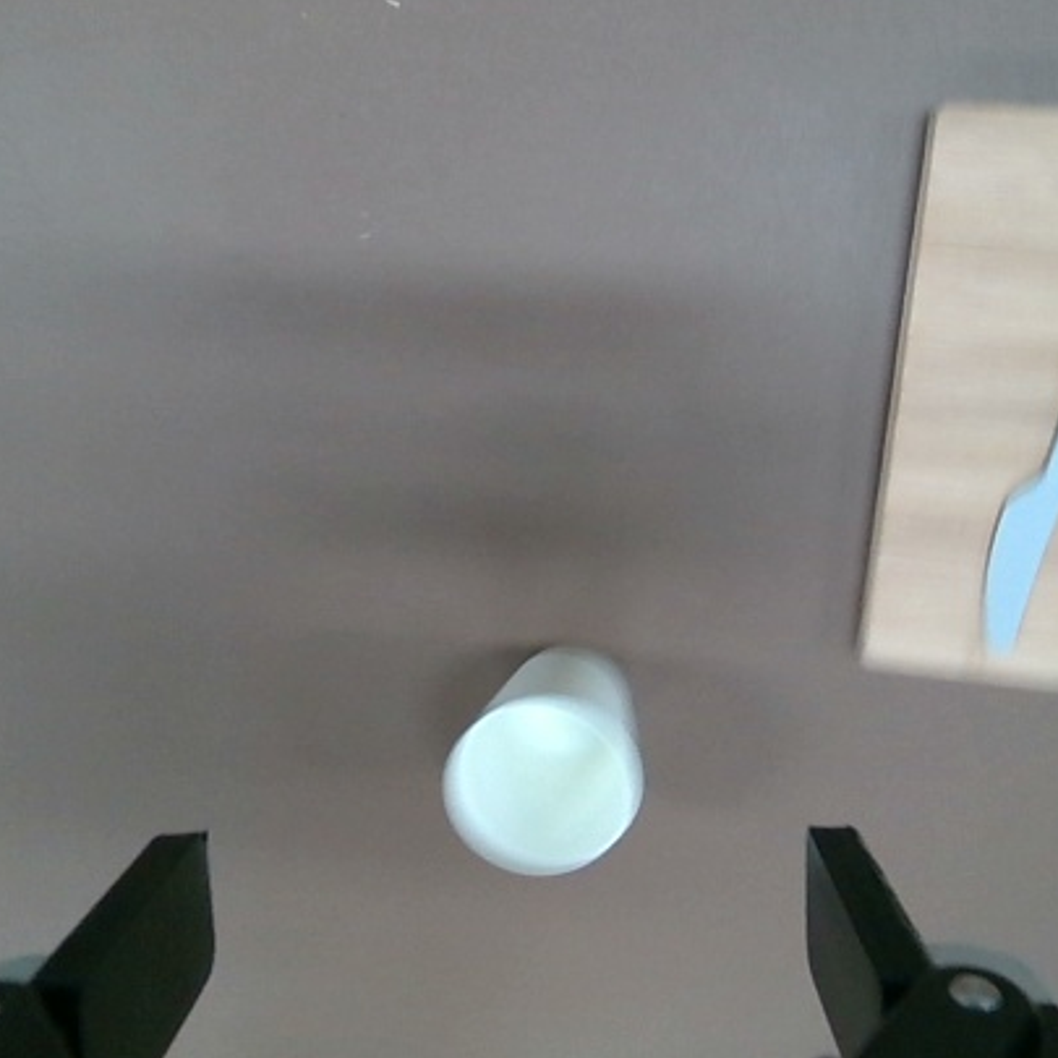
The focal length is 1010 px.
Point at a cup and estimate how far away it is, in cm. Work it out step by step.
Position in the image: (526, 824)
Edge pixels: (487, 710), (628, 826)
Apparent span = sqrt((628 - 487)**2 + (826 - 710)**2) = 183 px
Physical span ~ 7.6 cm
Depth = focal length * physical span / apparent span = 1010 * 7.6 / 183 = 41.9 cm
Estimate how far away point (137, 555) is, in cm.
50.1
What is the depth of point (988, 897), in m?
0.484
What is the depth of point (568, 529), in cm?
47.1
